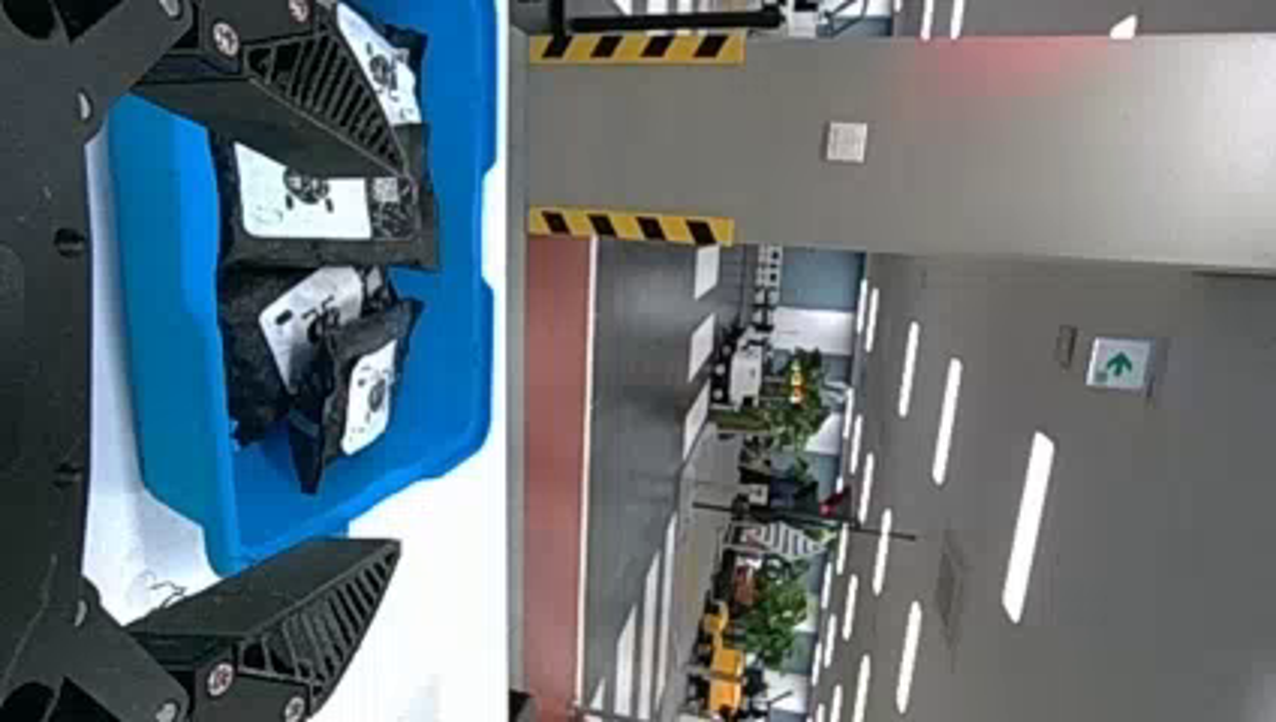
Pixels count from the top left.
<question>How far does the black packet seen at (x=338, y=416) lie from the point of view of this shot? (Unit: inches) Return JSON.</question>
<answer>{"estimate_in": 13.2}</answer>
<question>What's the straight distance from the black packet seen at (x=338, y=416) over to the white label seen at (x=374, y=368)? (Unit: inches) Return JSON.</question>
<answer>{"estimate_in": 1.5}</answer>
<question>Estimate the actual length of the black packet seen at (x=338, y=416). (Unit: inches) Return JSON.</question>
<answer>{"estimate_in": 4.0}</answer>
